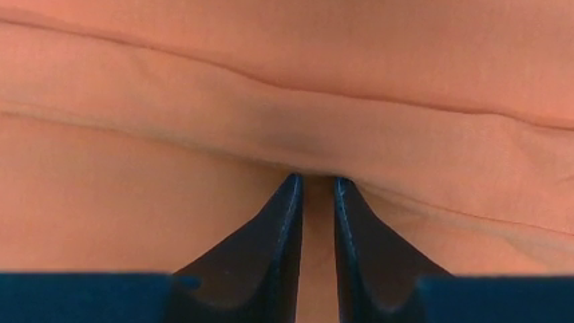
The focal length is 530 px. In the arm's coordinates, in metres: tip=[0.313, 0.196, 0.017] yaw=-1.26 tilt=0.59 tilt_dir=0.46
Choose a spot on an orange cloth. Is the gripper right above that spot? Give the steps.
Orange cloth: pixel (464, 2)
Where the gripper would land: (317, 182)
Offset right in the image: about 0.038 m
Offset up in the image: about 0.051 m
Image right, in the arm's axes = (cos(yaw), sin(yaw)) = (cos(-1.26), sin(-1.26)) = (0.306, -0.952)
Image up, in the arm's axes = (-sin(yaw), cos(yaw)) = (0.952, 0.306)
Move = offset right * image right + offset up * image up = 0.038 * (0.306, -0.952) + 0.051 * (0.952, 0.306) = (0.060, -0.021) m
New position = tip + move = (0.313, 0.196) + (0.060, -0.021) = (0.373, 0.175) m
Distance to move = sqrt(0.060^2 + (-0.021)^2) = 0.064 m
Lined up (within 0.02 m)? 0.064 >= 0.02, so no
